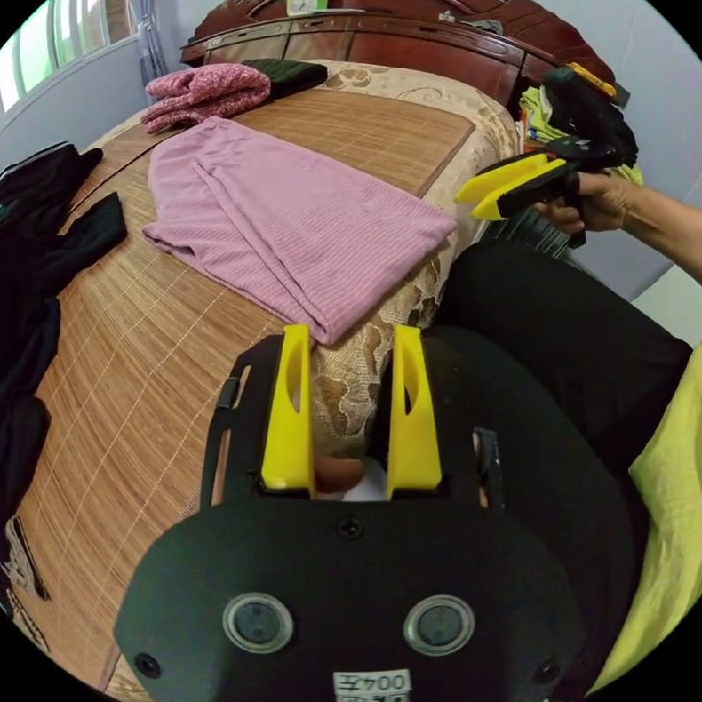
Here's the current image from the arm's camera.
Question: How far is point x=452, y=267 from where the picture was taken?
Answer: ~0.367m

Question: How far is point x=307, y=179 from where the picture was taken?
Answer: ~0.364m

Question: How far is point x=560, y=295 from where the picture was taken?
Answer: ~0.250m

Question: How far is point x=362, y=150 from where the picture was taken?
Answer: ~0.452m

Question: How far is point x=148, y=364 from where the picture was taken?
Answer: ~0.251m

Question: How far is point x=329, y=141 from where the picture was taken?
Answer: ~0.472m

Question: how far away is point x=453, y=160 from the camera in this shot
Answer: ~0.459m

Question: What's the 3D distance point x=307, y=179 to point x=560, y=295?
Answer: ~0.427m

